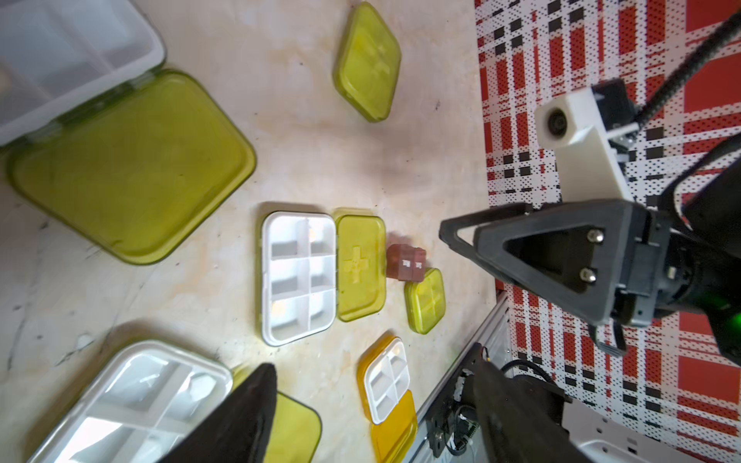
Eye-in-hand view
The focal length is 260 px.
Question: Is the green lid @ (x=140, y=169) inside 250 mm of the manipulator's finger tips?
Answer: Yes.

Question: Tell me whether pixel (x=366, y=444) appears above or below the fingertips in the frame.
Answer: Below.

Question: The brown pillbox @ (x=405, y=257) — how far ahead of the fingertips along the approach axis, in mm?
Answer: 194 mm.

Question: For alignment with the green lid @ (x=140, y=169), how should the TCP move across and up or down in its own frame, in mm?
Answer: Left: 132 mm, up: 49 mm.

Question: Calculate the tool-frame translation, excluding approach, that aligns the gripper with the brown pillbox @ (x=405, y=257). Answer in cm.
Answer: Right: 3.8 cm, down: 7.7 cm.

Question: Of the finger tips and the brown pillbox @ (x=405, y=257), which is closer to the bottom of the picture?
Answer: The finger tips.

